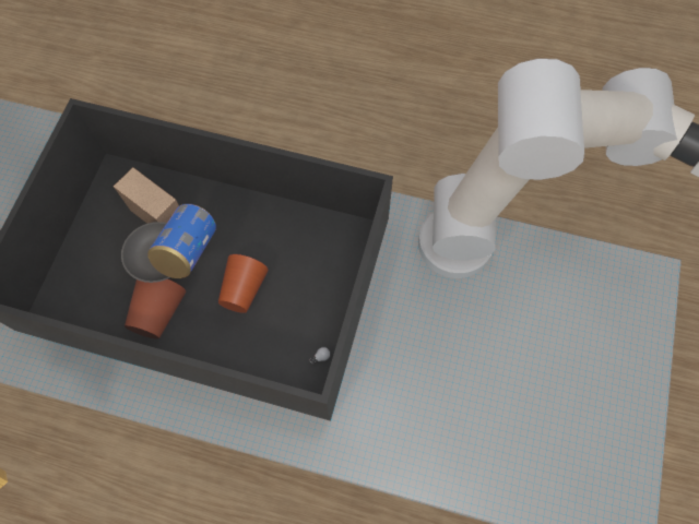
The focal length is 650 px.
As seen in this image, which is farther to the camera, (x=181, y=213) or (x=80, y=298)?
(x=80, y=298)

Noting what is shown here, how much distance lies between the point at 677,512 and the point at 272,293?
133.1cm

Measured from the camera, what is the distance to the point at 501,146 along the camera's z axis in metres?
0.83

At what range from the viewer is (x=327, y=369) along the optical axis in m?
1.16

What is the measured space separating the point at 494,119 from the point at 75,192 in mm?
1473

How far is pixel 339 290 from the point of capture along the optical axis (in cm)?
121.2

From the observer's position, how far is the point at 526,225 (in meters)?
1.26

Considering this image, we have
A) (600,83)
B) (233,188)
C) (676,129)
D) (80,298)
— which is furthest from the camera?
(600,83)

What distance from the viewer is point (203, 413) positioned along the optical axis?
1133mm

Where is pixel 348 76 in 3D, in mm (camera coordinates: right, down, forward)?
(-2, -658, 2322)

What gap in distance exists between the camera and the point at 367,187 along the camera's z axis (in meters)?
1.15

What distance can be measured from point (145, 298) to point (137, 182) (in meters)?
0.22

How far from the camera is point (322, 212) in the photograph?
127.4 centimetres

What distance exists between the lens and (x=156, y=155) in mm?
1270

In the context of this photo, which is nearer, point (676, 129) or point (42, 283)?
point (676, 129)

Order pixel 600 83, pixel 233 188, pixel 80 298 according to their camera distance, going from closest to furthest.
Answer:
pixel 80 298
pixel 233 188
pixel 600 83

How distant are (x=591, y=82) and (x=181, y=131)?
1.68 metres

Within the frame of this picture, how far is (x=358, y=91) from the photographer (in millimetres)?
2299

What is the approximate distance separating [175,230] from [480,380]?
581 millimetres

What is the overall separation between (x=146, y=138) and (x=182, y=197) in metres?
0.14

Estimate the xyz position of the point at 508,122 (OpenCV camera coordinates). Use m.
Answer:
(0.202, -0.177, 0.830)

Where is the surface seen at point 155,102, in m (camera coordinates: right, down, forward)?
(-0.679, -0.560, 2.288)

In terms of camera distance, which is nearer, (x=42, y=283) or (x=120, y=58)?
(x=42, y=283)
